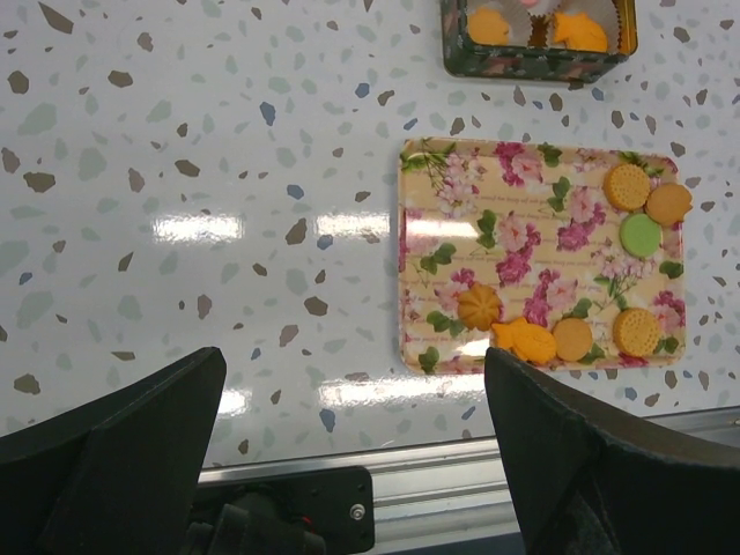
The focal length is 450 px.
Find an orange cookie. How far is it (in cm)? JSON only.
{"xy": [636, 326], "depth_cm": 43.8}
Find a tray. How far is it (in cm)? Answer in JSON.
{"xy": [515, 219], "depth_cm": 43.0}
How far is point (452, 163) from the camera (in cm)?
42.2
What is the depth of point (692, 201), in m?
0.475
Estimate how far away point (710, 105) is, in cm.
48.6
